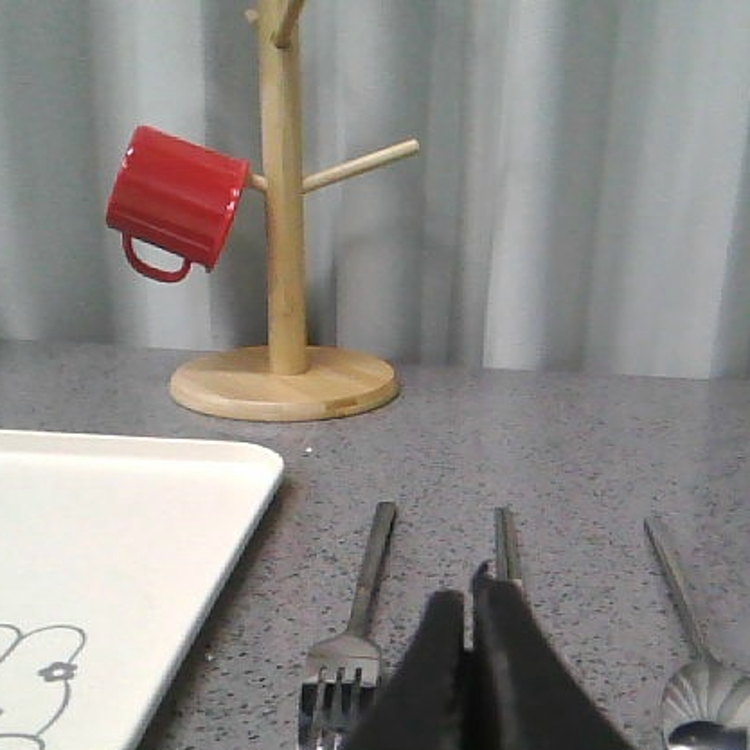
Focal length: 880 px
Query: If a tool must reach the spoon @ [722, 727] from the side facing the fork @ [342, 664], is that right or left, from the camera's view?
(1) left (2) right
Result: 1
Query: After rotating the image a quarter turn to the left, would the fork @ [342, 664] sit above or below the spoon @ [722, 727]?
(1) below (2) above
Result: 1
